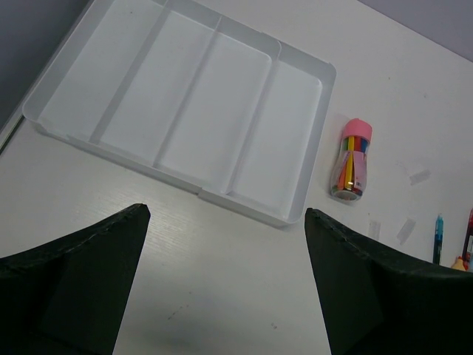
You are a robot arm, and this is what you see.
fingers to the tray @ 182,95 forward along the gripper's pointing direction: 11.0 inches
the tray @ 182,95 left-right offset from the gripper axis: left: 2.9 inches
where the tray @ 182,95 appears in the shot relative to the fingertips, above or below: above
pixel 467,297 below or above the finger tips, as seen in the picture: below
